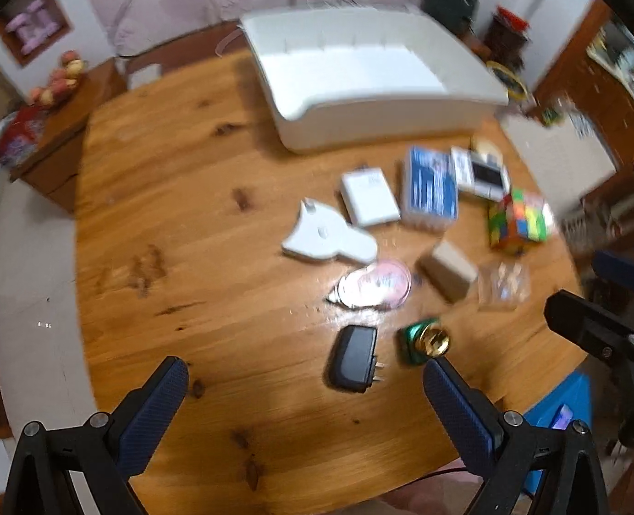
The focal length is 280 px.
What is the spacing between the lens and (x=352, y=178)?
0.875 ft

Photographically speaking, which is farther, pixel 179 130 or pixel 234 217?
pixel 179 130

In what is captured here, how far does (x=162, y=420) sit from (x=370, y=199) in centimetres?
24.1

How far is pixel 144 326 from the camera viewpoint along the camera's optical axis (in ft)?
0.78

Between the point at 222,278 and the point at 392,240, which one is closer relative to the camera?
the point at 222,278

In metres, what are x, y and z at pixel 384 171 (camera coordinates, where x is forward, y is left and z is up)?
(0.303, -0.077, 0.098)

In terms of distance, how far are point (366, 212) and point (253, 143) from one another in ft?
0.52

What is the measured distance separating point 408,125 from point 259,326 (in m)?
0.28

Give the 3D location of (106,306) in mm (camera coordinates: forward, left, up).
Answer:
(239, 228, -49)

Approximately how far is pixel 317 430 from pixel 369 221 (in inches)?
7.78

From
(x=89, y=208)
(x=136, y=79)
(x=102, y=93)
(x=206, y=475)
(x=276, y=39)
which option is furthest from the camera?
(x=136, y=79)

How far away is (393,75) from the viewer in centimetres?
36.3

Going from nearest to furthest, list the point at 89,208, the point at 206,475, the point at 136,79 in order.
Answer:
1. the point at 206,475
2. the point at 89,208
3. the point at 136,79

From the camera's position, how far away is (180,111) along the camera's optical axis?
32.2 centimetres

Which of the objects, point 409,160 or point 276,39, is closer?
point 409,160

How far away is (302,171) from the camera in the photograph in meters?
0.30

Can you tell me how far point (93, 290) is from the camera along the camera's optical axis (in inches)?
9.55

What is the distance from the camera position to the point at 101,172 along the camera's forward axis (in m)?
0.29

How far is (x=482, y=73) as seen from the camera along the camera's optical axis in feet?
0.93

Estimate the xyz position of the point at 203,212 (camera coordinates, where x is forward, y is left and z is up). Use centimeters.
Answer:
(27.6, 11.8, 4.9)

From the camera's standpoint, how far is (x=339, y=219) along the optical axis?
0.26 m

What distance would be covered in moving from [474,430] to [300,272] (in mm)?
212

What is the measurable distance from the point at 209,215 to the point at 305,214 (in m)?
0.10
